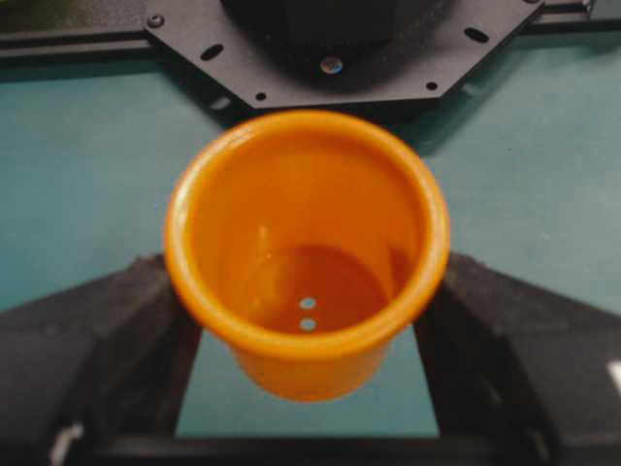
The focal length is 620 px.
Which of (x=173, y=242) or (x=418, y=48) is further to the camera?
(x=418, y=48)

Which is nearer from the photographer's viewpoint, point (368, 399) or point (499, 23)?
point (368, 399)

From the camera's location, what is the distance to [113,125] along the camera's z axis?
0.921ft

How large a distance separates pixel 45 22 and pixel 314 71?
15.0 centimetres

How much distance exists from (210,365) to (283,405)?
3.0cm

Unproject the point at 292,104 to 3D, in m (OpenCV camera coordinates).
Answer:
(-0.003, -0.051, 0.252)

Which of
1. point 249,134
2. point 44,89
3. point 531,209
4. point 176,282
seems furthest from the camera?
point 44,89

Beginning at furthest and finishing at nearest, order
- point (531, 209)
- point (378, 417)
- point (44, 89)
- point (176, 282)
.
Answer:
point (44, 89), point (531, 209), point (378, 417), point (176, 282)

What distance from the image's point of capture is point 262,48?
0.894ft

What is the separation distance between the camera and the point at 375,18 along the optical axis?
255 millimetres

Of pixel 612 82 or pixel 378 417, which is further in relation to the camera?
pixel 612 82

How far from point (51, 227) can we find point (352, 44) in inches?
5.82

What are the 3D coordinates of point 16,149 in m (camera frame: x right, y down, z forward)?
(-0.127, -0.036, 0.277)

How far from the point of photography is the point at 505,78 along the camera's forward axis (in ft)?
0.919

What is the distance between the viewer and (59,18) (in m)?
0.314

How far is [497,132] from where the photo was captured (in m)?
0.261

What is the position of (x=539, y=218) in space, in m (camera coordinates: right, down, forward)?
(0.092, -0.004, 0.235)

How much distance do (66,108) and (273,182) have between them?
186 millimetres

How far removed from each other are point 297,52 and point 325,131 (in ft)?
0.482

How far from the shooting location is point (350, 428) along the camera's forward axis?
7.77 inches

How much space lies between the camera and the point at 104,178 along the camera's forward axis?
26.3cm

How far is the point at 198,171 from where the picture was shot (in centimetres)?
12.5

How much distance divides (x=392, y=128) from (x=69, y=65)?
166mm
